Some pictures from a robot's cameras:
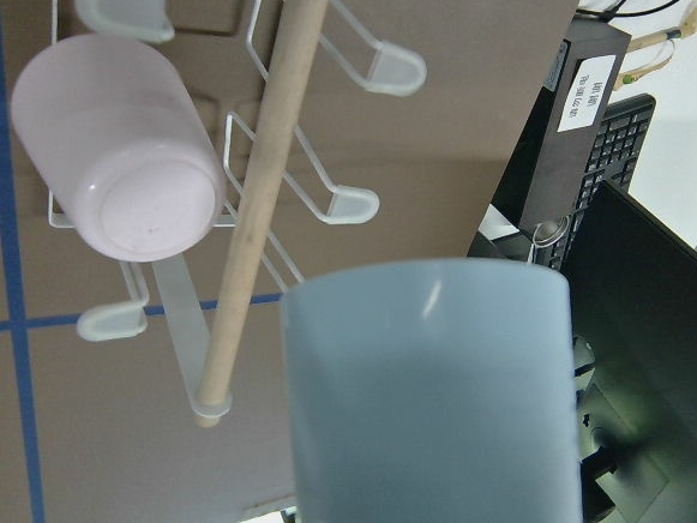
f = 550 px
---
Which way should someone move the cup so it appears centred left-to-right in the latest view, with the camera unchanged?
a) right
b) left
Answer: a)
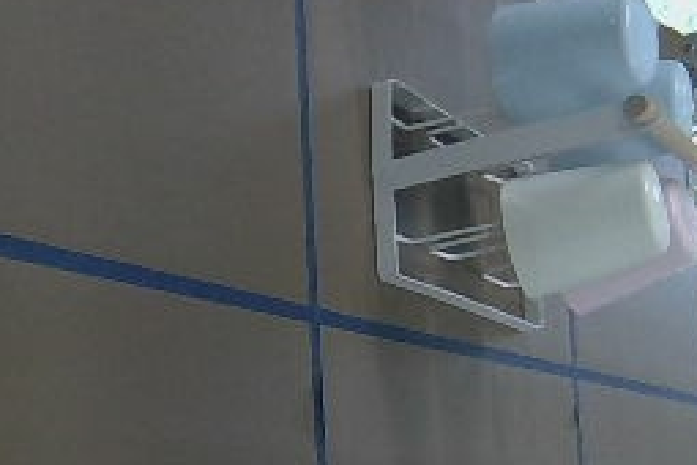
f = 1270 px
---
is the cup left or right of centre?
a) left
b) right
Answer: b)
